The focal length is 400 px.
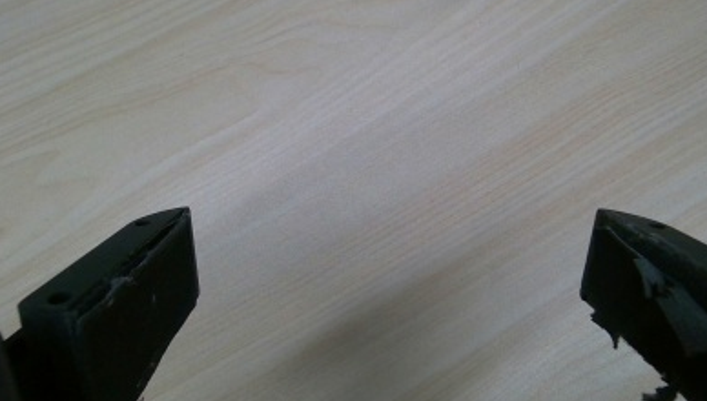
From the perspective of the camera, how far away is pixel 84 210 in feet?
0.534

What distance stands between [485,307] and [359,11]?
141mm

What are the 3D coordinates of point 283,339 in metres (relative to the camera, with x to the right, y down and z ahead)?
(-0.026, 0.051, 0.145)

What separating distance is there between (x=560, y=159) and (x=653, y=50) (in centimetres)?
6.9

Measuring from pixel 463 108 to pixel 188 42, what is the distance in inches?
5.10

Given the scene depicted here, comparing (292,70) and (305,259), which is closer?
(305,259)

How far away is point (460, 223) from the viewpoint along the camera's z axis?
0.154 m

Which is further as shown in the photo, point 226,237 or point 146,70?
point 146,70

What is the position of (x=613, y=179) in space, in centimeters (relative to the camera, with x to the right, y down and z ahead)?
(10.3, -0.8, 15.6)

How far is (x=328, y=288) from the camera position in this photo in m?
0.149

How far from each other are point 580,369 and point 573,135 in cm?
9.0

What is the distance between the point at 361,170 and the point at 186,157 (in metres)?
0.075

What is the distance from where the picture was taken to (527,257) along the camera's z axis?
149 millimetres

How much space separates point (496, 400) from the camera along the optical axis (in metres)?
0.136

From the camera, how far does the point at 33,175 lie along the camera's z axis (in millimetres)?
168

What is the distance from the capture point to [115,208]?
16.2cm

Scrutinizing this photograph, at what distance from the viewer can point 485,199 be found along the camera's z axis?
0.156m

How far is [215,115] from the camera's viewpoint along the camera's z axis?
17.3 cm

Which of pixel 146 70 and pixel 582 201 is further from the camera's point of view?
pixel 146 70

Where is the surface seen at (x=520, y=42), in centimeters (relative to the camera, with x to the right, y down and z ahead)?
(7.5, -7.0, 17.6)

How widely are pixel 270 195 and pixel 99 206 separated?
7.2 centimetres
